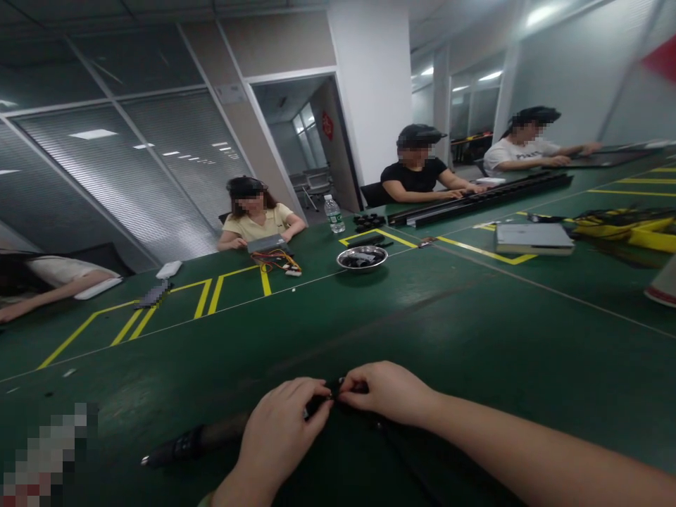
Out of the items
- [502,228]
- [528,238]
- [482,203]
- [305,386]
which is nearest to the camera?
[305,386]

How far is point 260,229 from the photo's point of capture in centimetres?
135.5

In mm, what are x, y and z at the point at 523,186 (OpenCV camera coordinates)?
(837, -400, 1015)

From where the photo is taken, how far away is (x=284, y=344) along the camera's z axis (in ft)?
1.516

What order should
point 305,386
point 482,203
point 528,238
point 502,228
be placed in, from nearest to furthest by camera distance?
point 305,386 < point 528,238 < point 502,228 < point 482,203

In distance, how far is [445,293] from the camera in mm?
526

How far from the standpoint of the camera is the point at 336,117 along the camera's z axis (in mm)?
2508

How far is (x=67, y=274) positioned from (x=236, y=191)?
0.984m

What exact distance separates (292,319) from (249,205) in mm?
997

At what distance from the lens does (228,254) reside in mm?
1147

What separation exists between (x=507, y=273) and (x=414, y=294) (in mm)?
240

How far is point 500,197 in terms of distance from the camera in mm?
971

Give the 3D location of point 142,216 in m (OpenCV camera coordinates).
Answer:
(-2.963, -0.738, 3.158)

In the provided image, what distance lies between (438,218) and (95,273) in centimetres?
167.2

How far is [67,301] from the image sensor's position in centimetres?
93.0

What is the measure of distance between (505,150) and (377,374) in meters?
2.126

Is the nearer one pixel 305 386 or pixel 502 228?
pixel 305 386

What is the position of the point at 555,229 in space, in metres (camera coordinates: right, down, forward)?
(0.621, -0.091, 0.649)

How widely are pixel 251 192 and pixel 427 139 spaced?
100.1 cm

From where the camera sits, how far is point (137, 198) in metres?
3.186

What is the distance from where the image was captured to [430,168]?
138.5 cm

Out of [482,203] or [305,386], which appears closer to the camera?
[305,386]
